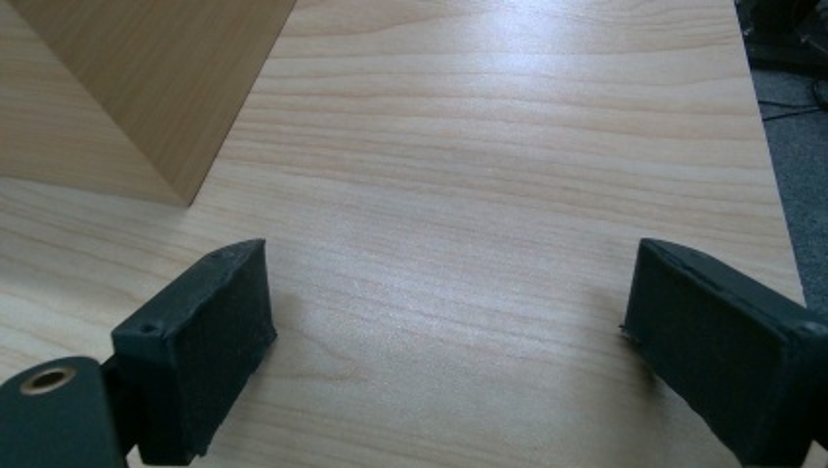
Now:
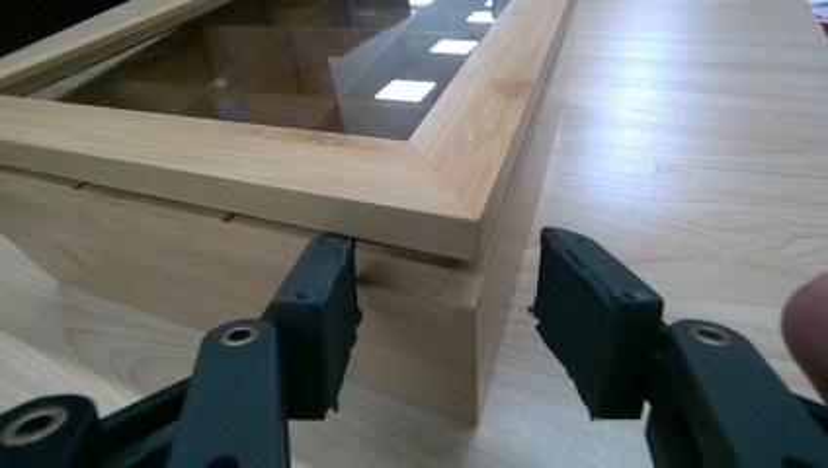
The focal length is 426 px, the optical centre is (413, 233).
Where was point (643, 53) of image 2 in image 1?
out of view
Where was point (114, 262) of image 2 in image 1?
out of view
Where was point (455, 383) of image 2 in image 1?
[102, 130]
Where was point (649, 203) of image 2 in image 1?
out of view
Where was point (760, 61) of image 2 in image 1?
out of view
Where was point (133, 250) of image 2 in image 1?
out of view
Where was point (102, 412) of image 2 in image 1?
out of view
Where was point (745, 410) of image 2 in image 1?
on the gripper
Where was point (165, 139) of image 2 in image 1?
out of view
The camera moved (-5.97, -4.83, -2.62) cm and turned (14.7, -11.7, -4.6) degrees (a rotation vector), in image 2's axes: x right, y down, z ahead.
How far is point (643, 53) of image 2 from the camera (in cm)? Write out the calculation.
In image 1: out of view, so can't triangulate
Estimated depth ≈ 32.3 cm
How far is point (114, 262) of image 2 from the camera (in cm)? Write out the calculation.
In image 1: out of view, so can't triangulate
Estimated depth ≈ 17.7 cm
